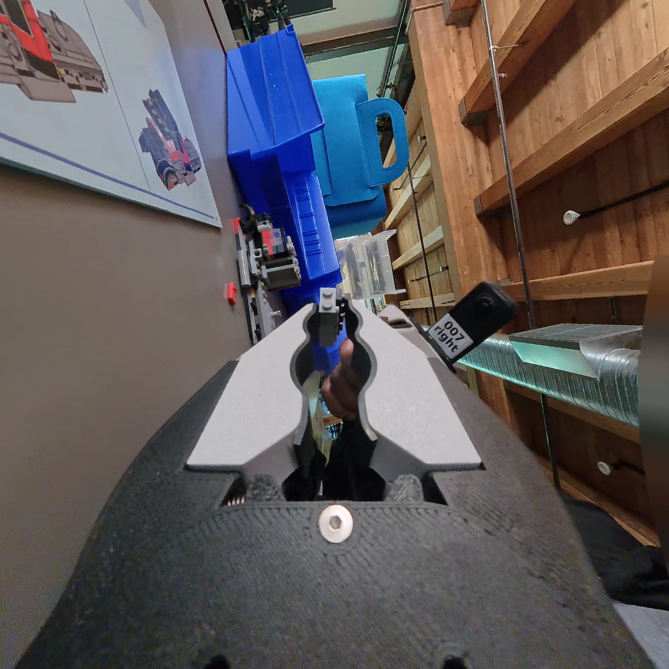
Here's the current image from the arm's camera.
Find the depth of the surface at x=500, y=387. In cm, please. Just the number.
404.1
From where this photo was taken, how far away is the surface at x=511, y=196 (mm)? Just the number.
2689
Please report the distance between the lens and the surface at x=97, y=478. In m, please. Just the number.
0.073
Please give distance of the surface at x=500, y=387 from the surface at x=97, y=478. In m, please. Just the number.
4.723
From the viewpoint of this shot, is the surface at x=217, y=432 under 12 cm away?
Yes
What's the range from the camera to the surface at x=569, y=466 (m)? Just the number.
3.464
